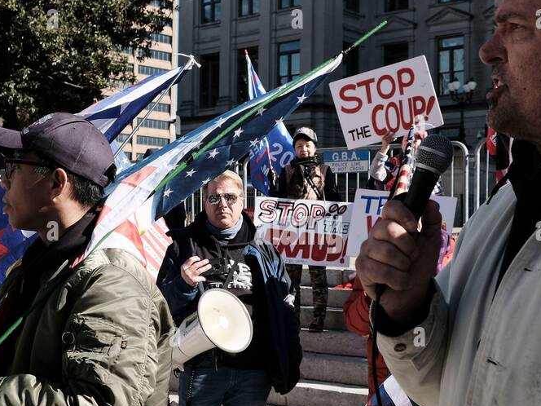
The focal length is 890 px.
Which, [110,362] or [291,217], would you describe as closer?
[110,362]

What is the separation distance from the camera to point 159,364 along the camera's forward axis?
2.99 m

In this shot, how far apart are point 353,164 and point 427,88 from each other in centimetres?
458

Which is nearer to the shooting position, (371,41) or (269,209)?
(269,209)

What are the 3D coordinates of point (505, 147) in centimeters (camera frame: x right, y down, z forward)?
(104, -24, 393)

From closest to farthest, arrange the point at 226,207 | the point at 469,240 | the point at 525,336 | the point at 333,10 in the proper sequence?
the point at 525,336 → the point at 469,240 → the point at 226,207 → the point at 333,10

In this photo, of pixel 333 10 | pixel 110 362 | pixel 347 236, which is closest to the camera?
pixel 110 362

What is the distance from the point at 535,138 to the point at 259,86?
8.74 meters

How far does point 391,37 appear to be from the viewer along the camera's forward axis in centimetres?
5232

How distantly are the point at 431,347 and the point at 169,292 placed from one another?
4.08m

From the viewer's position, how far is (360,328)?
15.9 ft

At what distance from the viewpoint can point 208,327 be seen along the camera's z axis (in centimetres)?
485

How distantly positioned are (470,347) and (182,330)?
389 cm

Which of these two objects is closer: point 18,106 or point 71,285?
point 71,285

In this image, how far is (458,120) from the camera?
43.8 meters

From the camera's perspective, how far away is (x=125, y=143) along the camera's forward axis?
17.2ft

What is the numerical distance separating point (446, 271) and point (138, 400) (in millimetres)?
1071

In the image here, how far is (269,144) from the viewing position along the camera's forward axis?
11342 mm

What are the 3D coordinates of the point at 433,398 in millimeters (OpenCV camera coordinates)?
(373, 445, 2001)

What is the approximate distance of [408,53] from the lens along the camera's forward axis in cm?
5137

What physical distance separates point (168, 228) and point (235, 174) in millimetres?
611

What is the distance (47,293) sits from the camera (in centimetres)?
274

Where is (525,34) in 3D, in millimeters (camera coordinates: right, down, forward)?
(497, -326, 1749)
